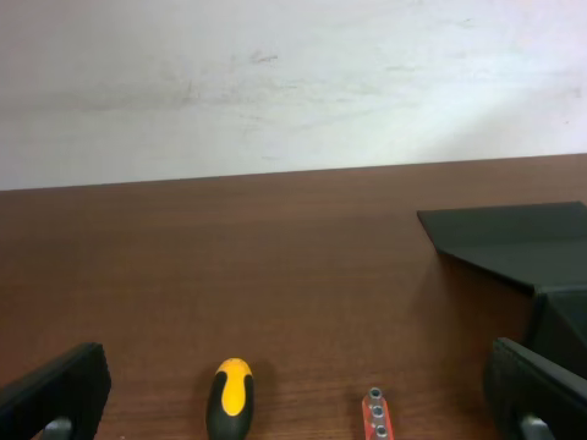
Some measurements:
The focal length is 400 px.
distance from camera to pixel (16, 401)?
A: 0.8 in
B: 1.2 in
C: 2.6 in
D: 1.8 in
C: 2.6 in
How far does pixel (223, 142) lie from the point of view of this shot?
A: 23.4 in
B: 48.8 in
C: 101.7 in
A: 23.4 in
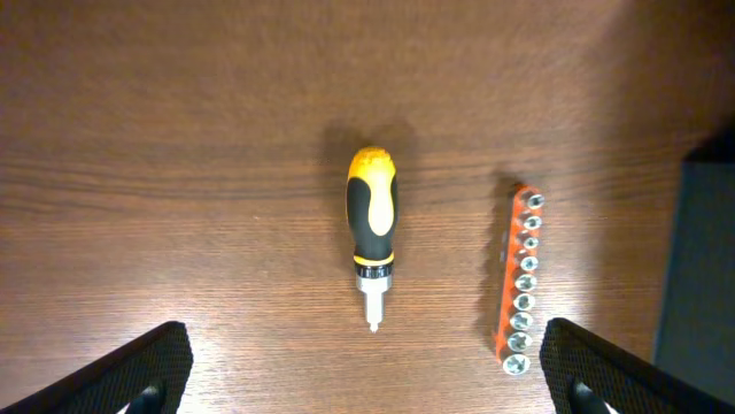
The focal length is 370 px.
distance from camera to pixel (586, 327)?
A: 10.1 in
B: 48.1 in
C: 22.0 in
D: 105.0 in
A: 10.1 in
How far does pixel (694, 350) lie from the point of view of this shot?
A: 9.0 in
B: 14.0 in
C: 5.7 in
A: 9.0 in
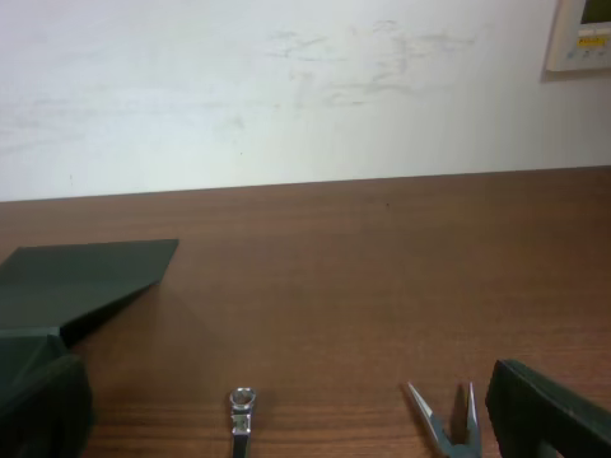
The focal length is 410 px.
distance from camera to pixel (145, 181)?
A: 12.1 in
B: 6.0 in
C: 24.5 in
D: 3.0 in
C: 24.5 in
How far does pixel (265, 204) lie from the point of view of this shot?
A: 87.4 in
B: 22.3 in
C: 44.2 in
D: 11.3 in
B: 22.3 in
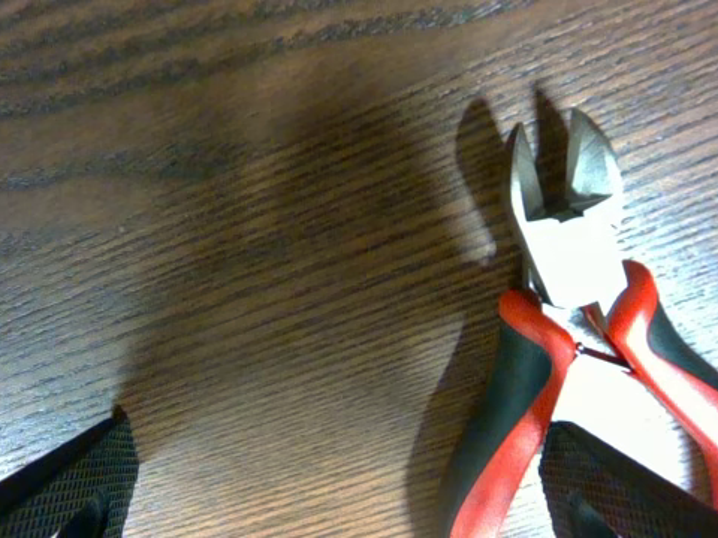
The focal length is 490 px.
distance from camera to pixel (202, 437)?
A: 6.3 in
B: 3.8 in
B: 3.8 in
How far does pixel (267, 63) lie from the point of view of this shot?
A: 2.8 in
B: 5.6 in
A: 2.8 in
